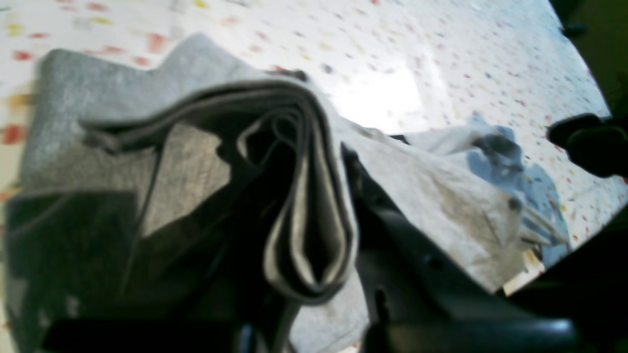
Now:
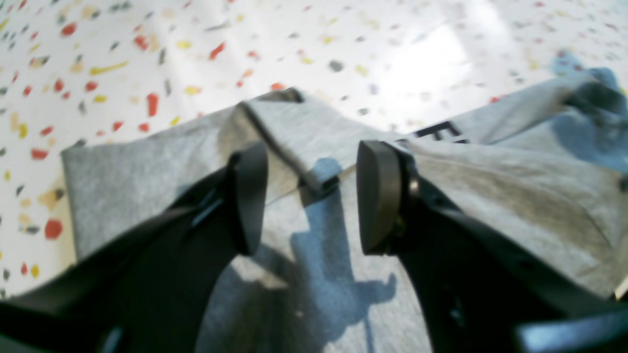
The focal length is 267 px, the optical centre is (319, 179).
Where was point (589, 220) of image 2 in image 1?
[486, 221]
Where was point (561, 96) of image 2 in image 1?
[472, 137]
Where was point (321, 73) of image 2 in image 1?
[315, 70]
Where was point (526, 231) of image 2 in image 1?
[447, 222]
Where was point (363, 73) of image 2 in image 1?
[346, 81]
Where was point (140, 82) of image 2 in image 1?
[148, 19]
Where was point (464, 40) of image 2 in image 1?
[418, 83]
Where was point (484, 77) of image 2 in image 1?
[428, 112]
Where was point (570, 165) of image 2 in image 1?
[477, 181]
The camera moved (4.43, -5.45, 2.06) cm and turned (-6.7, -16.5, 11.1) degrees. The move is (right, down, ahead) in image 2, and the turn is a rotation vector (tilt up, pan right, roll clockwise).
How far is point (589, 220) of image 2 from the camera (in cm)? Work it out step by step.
Match in image 1: (486, 221)
Lens distortion: small
Without the rotation = (486, 221) rotated by (6.7, 16.5, -11.1) degrees = (623, 146)
Disparity in y = 146 - 220 = -74 px
Pixels from centre = 146 - 179 = -33 px
Depth = (focal length * move down - pixels from centre * move ahead) / disparity = (267 * (-5.45) - (-33) * 2.06) / (-74) = (-1455.15 - (-67.98)) / (-74) = -1387.17 / (-74) = 18.7 cm
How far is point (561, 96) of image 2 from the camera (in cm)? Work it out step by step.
Match in image 1: (472, 137)
Lens distortion: small
Without the rotation = (472, 137) rotated by (6.7, 16.5, -11.1) degrees = (588, 42)
Disparity in y = 42 - 96 = -54 px
Pixels from centre = 42 - 179 = -137 px
Depth = (focal length * move down - pixels from centre * move ahead) / disparity = (267 * (-5.45) - (-137) * 2.06) / (-54) = (-1455.15 - (-282.22)) / (-54) = -1172.93 / (-54) = 21.7 cm
